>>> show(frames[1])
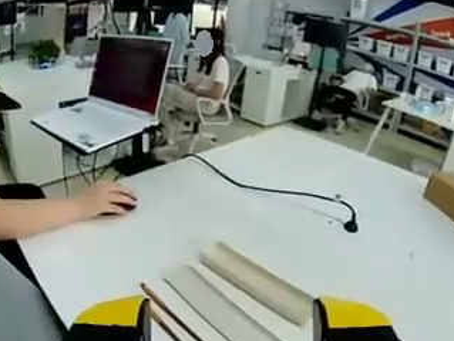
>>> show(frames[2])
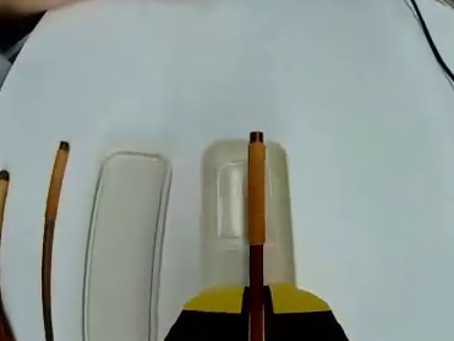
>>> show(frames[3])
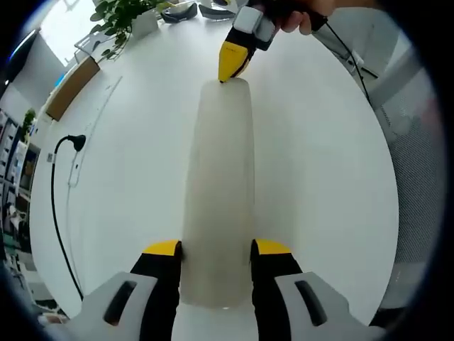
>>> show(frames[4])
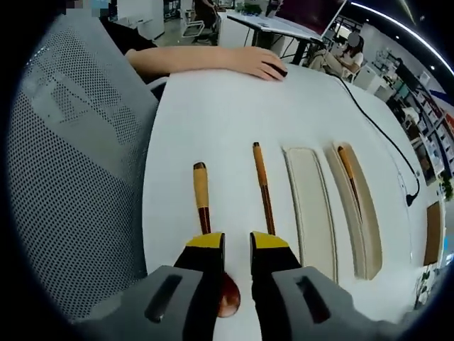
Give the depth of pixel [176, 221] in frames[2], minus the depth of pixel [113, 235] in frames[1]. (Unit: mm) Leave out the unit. -407
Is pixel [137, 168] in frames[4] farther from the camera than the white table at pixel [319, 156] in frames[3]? Yes
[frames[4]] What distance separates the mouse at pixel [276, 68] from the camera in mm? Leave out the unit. 294
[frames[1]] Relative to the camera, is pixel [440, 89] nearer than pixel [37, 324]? No
